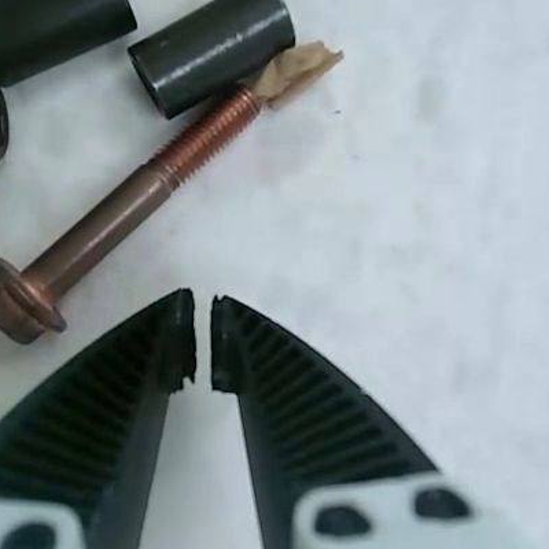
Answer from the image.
**Looking at this picture, how long is the sleeve? (Unit: m) Just the number.**
0.036

**How wide does the hand have to open to take the sleeve? (Unit: m) Just the number.**
0.018

**What's the length of the vector from the sleeve at x=210, y=43 to the bolt at x=120, y=216? (Unit: m) Just the number.**
0.043

